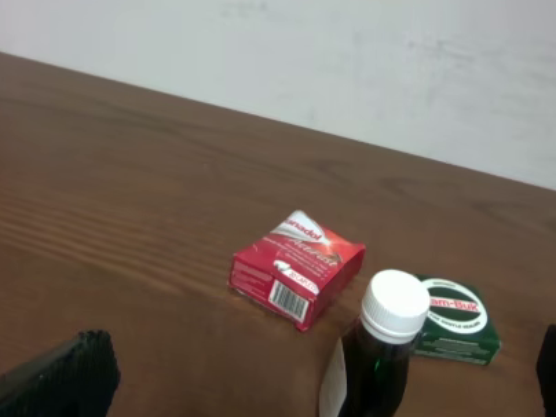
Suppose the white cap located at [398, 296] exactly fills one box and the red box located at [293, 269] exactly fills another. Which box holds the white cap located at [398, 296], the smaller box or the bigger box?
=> the smaller box
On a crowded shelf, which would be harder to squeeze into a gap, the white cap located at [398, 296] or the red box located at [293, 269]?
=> the red box
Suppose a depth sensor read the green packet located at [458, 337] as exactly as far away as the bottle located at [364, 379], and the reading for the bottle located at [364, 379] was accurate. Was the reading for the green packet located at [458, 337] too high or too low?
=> too low
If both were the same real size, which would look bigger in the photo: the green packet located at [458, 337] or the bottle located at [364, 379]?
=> the bottle
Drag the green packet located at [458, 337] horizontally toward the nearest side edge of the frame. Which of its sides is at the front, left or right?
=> right
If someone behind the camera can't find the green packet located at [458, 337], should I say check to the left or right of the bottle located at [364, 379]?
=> right
